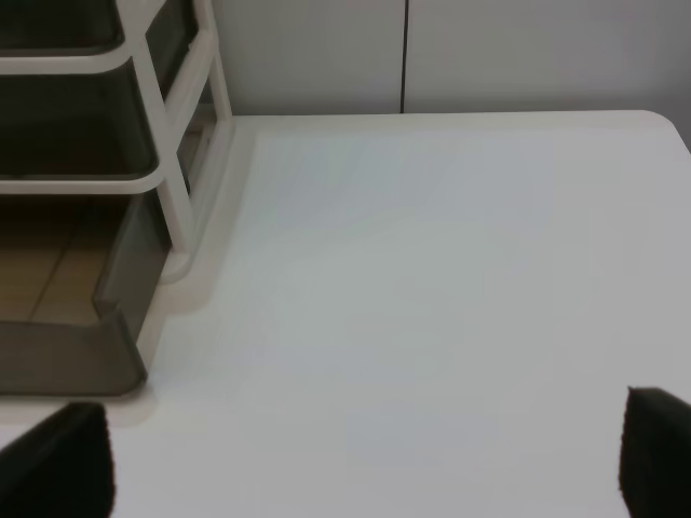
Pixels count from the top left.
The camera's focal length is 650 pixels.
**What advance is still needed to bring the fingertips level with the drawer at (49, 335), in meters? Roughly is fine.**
0.26 m ahead.

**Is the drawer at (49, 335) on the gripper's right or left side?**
The drawer at (49, 335)? left.

